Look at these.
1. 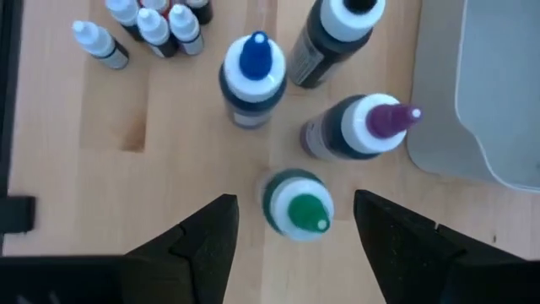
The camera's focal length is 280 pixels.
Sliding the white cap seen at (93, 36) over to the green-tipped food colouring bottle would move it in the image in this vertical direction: down.
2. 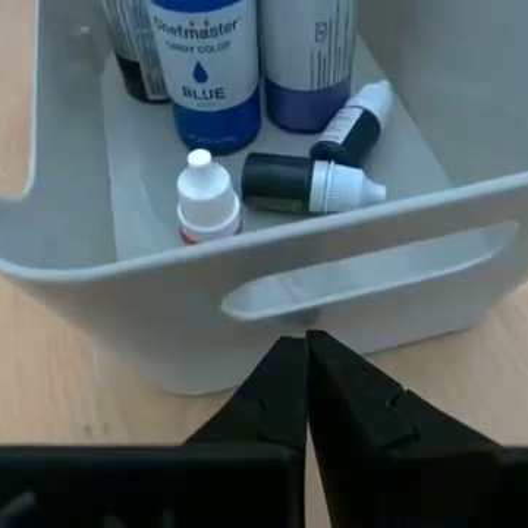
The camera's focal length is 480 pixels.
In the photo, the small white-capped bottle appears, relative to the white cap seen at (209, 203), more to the right.
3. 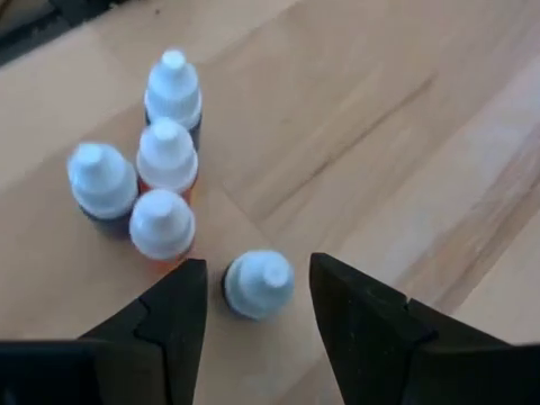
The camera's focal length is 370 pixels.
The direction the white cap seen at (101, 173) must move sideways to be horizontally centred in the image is right.
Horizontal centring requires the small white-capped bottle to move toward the right.
